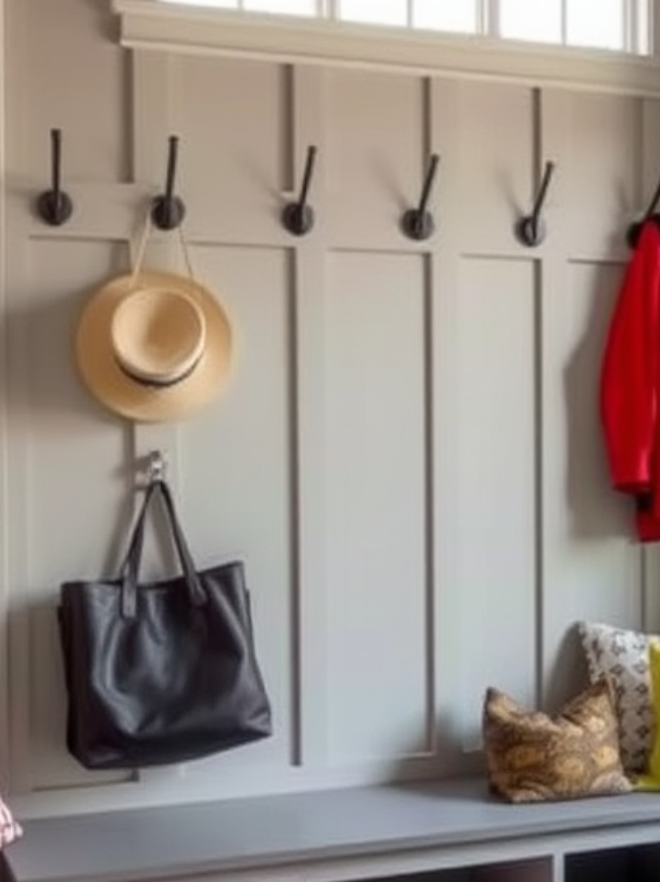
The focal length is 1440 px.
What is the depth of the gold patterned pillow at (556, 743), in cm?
320.7
